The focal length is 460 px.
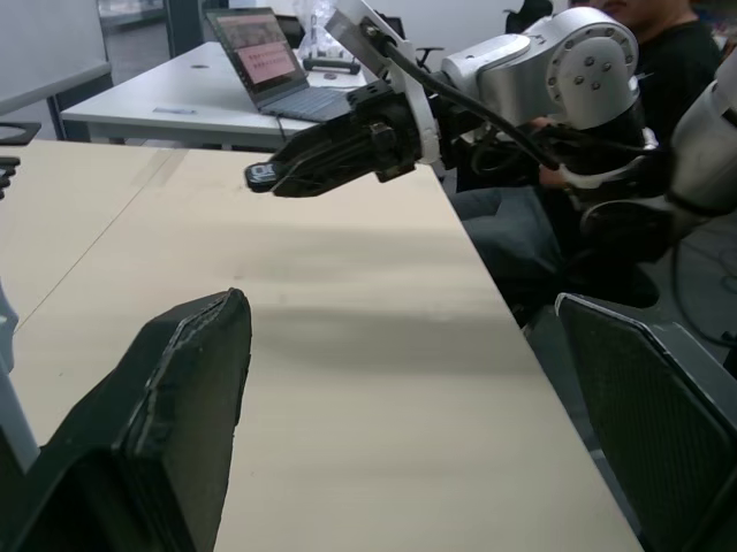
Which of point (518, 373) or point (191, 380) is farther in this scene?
point (518, 373)

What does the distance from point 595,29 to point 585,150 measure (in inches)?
2.95

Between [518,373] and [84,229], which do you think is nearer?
[518,373]

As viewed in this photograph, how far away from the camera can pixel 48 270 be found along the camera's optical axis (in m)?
0.39

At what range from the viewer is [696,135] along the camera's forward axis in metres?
0.28

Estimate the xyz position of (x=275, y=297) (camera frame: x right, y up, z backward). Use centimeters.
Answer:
(-7.1, -1.5, -37.1)

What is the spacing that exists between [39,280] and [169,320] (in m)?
0.38

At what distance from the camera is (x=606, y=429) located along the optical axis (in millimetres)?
83

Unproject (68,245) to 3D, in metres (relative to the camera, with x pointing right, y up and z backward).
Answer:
(-0.276, 0.031, -0.422)

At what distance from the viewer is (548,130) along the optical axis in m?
0.30

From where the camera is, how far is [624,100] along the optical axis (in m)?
0.28

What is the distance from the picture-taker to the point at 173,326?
73mm

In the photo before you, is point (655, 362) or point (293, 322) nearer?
point (655, 362)

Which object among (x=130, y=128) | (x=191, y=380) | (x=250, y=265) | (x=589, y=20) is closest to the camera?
(x=191, y=380)

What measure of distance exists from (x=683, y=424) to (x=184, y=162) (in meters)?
0.66

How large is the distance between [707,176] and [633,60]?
3.50 inches

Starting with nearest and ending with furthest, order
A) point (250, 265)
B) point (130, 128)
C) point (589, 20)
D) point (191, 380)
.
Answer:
1. point (191, 380)
2. point (589, 20)
3. point (250, 265)
4. point (130, 128)

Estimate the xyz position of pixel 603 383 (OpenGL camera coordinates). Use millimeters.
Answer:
(45, -20, -83)

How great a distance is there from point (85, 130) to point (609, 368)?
110.0 cm

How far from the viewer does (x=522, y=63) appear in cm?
27.0

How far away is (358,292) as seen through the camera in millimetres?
389

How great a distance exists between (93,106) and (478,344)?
1.00m

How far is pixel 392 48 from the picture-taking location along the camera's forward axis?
253 mm
